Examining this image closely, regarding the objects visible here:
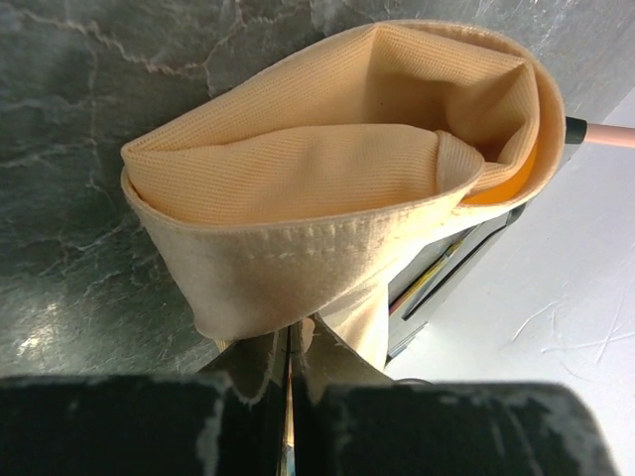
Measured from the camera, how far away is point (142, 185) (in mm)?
72

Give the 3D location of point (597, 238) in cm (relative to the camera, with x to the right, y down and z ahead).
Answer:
(47.1, 0.1, 74.4)

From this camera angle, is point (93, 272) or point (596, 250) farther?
point (596, 250)

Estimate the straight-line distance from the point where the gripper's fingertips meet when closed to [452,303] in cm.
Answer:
77.2

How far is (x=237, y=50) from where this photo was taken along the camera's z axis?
7.2 cm

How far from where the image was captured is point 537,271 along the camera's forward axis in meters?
0.790

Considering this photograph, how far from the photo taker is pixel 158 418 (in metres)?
0.031

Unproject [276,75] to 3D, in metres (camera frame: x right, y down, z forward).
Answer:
(-0.008, -0.030, 0.079)

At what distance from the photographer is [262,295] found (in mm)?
86

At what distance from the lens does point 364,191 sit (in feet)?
0.290

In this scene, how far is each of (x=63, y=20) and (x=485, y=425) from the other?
2.40 inches

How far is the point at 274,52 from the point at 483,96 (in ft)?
0.170

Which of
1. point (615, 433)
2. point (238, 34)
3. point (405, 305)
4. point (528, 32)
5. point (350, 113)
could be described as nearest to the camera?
point (238, 34)

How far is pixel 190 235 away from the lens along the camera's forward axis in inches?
2.84

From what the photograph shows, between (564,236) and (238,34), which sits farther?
(564,236)

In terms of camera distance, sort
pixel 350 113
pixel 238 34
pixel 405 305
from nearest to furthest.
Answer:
pixel 238 34
pixel 350 113
pixel 405 305

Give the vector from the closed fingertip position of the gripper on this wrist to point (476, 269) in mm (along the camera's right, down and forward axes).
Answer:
(314, 41, 690)

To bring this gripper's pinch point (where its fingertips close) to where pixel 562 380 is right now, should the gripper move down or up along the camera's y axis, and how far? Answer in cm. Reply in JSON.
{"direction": "down", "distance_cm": 23.3}

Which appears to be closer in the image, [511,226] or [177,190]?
[177,190]

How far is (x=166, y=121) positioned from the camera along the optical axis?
0.070m

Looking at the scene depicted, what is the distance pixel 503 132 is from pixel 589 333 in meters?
0.799

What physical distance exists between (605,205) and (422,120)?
0.777 metres

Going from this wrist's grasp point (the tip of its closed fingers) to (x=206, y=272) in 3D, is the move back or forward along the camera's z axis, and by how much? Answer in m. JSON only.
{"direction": "back", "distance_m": 0.068}

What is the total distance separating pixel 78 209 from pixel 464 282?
0.851 metres

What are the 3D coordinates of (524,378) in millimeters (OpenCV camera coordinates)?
(380, 259, 807)

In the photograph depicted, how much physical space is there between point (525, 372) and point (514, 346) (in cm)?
4.9

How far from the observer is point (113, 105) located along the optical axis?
6.1 centimetres
